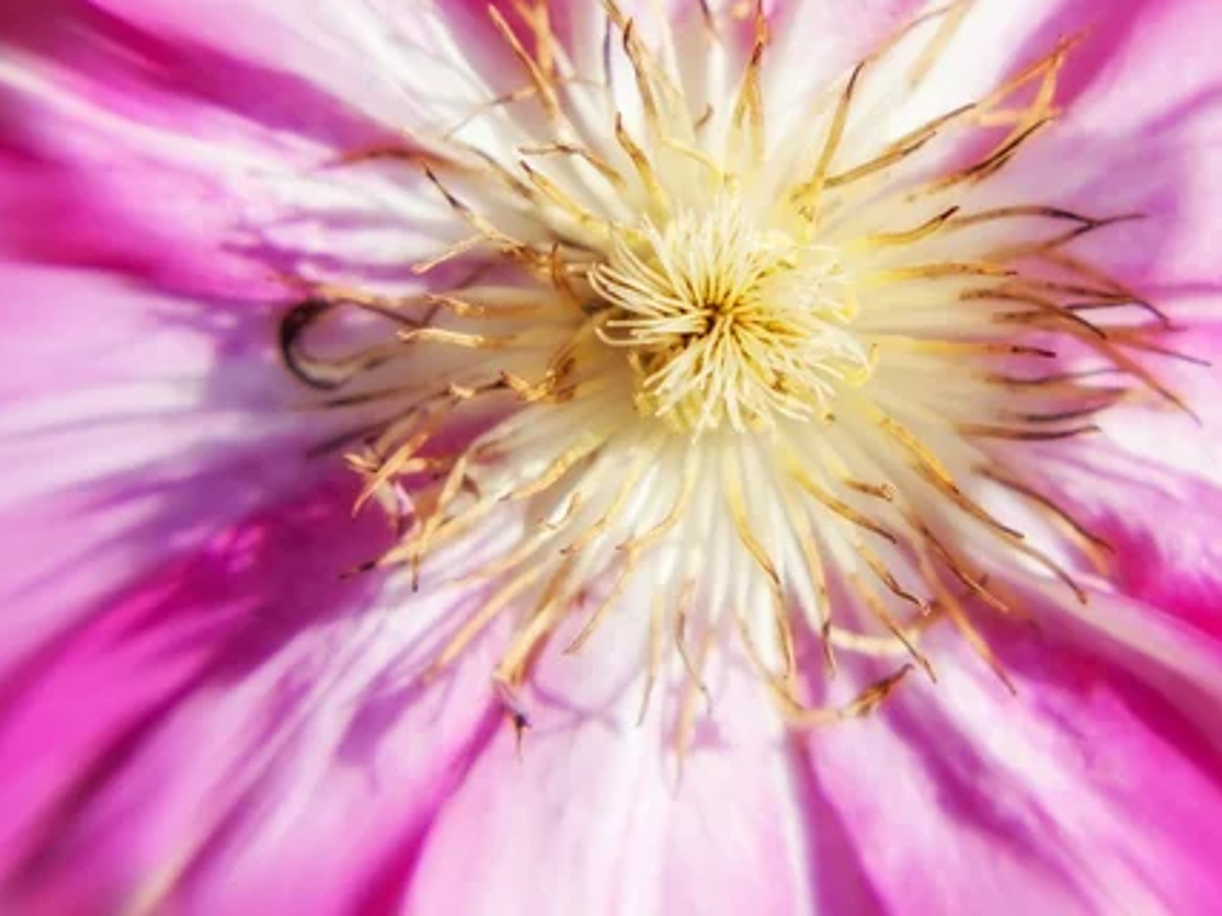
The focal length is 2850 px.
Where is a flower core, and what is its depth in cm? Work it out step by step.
Location: (731, 322)
Edges: (593, 267), (868, 373)
Span in the image = sqrt((868 - 593)^2 + (373 - 267)^2) = 295 px
Actual span: about 1.2 cm
Depth = focal length * actual span / span in the image = 2850 * 1.2 / 295 = 11.6 cm
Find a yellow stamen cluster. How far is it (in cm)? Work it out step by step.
Location: (731, 356)
Edges: (284, 347), (1151, 347)
Span in the image = 1151 - 284 = 867 px
Actual span: about 3.6 cm
Depth = focal length * actual span / span in the image = 2850 * 3.6 / 867 = 11.8 cm
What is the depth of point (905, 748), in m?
0.115
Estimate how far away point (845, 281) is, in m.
0.118
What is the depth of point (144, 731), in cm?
11.5
